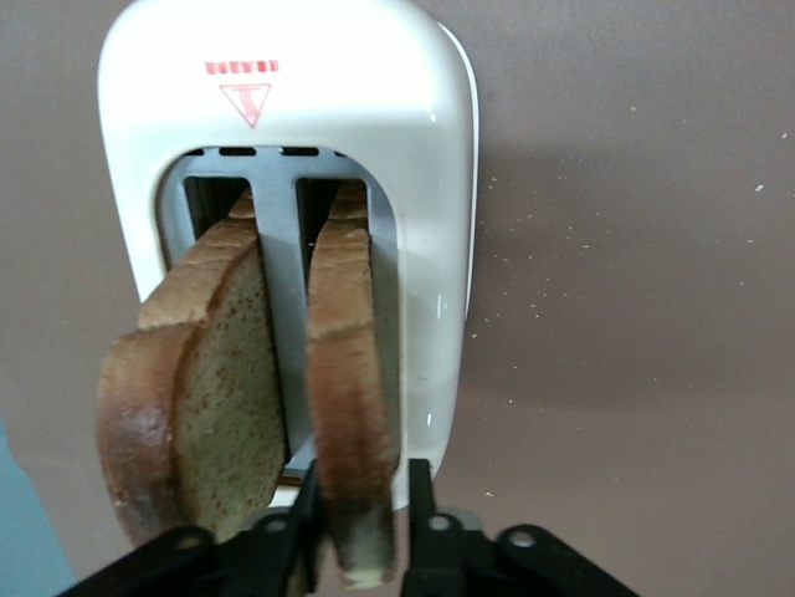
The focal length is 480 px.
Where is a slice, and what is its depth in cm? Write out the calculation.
Location: (343, 370)
Edge pixels: (308, 390), (380, 382)
Size in the image = sqrt((380 - 308)**2 + (390 - 382)**2) = 72 px
True size ~ 1.8 cm
Depth = focal length * true size / size in the image = 480 * 1.8 / 72 = 12.0 cm
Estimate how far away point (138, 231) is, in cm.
17.7
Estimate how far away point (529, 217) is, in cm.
31.2
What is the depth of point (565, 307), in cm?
33.5
